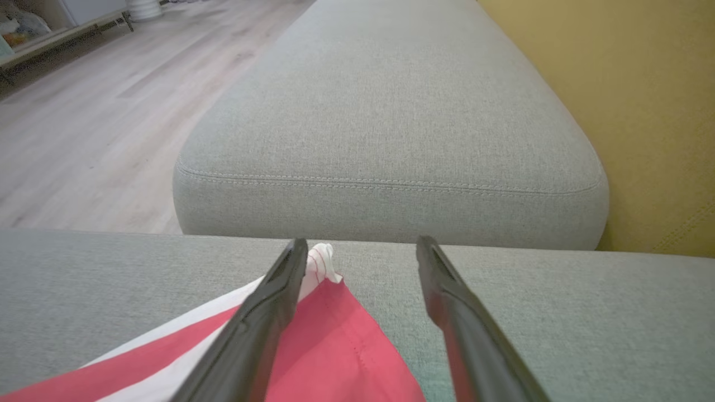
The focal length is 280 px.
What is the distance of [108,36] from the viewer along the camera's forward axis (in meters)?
2.014

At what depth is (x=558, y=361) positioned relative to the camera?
0.456 feet

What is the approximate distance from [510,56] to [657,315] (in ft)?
1.579

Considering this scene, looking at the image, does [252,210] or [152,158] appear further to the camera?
[152,158]

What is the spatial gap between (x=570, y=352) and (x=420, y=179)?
19.7cm

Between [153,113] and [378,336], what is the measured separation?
141.6cm

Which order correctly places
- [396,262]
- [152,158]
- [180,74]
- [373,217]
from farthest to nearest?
[180,74] → [152,158] → [373,217] → [396,262]

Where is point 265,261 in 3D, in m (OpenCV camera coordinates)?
(-0.066, 0.027, 0.197)

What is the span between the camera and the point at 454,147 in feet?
0.995

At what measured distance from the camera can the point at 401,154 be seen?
0.304 meters

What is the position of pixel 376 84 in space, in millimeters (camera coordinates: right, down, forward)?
(25, -192, 376)

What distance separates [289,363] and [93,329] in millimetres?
123

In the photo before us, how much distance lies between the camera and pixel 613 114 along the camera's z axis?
35.8 cm

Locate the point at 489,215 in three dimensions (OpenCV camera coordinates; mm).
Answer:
(141, -8, 294)

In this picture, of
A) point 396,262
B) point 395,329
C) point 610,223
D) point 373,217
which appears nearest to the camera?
point 395,329

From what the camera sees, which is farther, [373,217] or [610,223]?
[610,223]

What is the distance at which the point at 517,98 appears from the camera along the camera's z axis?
36.8 cm

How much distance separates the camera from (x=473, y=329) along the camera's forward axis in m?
0.072

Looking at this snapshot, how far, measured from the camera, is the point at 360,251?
0.212m

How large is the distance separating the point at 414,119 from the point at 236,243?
0.793 ft

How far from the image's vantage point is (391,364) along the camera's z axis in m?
0.134

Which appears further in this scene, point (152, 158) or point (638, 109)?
point (152, 158)

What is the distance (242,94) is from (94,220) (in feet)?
2.262
